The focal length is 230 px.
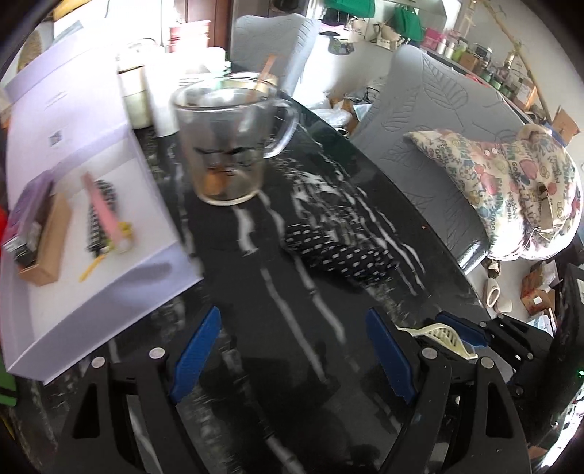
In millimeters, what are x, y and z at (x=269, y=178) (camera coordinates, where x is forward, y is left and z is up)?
(244, 24, 77)

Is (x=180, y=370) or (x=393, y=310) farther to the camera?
(x=393, y=310)

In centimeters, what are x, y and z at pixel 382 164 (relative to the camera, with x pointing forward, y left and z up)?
(43.0, -19.6, 17.6)

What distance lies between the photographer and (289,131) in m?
0.214

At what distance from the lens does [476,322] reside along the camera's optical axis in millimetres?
181

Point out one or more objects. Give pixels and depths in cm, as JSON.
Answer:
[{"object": "black marble worktop", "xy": [292, 291], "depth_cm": 17.8}]

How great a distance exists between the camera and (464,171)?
0.801 feet

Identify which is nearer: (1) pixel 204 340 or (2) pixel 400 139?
(1) pixel 204 340

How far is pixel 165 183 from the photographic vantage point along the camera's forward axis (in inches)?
8.76

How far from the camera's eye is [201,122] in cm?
12.6

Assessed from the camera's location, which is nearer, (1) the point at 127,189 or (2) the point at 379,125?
(1) the point at 127,189

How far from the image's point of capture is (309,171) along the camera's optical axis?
26.0 cm

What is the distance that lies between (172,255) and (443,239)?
42.5 cm

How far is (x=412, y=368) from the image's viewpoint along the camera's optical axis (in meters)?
0.063

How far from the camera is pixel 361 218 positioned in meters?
0.231

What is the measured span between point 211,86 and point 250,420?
0.273m

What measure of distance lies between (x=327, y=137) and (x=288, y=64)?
28.1 centimetres

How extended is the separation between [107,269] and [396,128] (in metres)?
0.532
